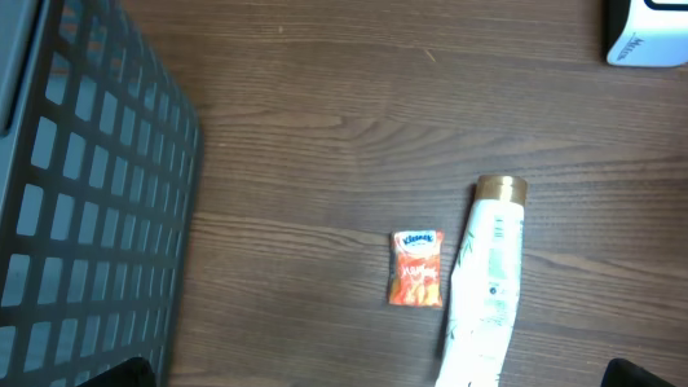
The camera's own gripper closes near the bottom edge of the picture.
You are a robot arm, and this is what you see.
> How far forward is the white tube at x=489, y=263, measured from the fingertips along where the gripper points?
27.5 cm
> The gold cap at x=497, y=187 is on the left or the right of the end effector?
right
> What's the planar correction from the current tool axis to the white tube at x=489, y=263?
11.2 cm to the right, then 12.8 cm down
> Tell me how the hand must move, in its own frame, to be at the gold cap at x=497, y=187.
12.3 cm to the right, then 6.7 cm down, then 31.9 cm forward
